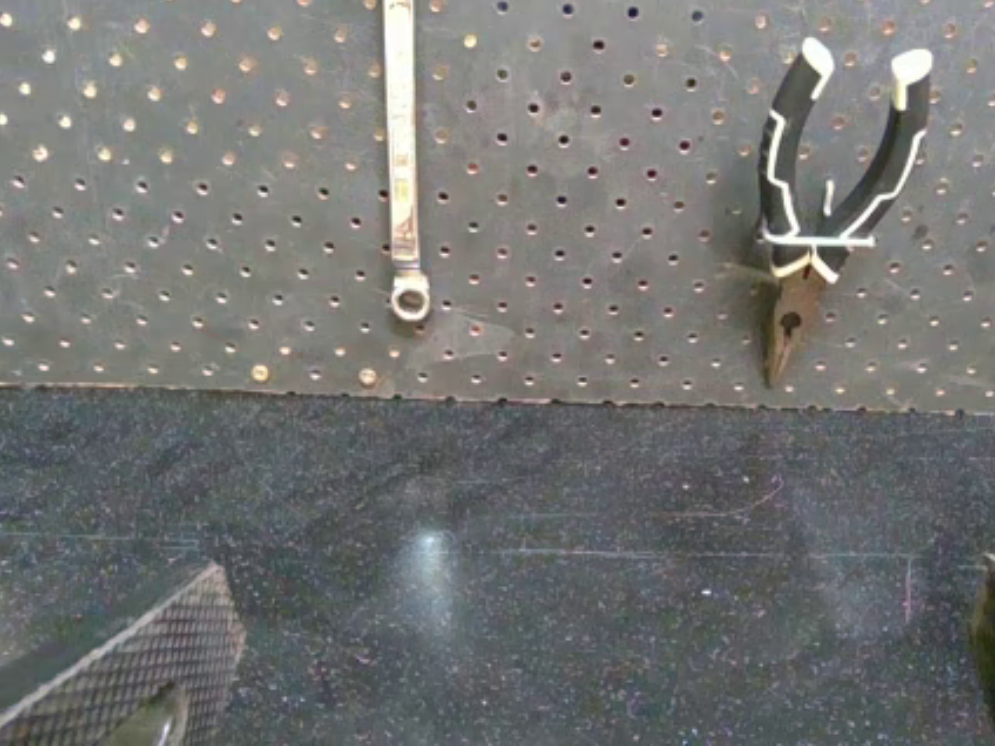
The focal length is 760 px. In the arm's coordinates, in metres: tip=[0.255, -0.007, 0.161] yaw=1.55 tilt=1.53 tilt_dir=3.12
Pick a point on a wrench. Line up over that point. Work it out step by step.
Wrench: at (397, 113)
Where the gripper would land: below the image
Offset right in the image ≈ -0.094 m
Offset up in the image ≈ 0.247 m
Image right, in the arm's axes = (cos(yaw), sin(yaw)) = (cos(1.55), sin(1.55)) = (0.021, 1.000)
Image up, in the arm's axes = (-sin(yaw), cos(yaw)) = (-1.000, 0.021)
Move = offset right · image right + offset up · image up = -0.094 · (0.021, 1.000) + 0.247 · (-1.000, 0.021) = (-0.249, -0.089) m
New position = tip + move = (0.255, -0.007) + (-0.249, -0.089) = (0.006, -0.096) m
Length of the move = √((-0.249)² + (-0.089)²) = 0.264 m
Already lined up (within 0.02 m)? 0.264 ≥ 0.02, so no
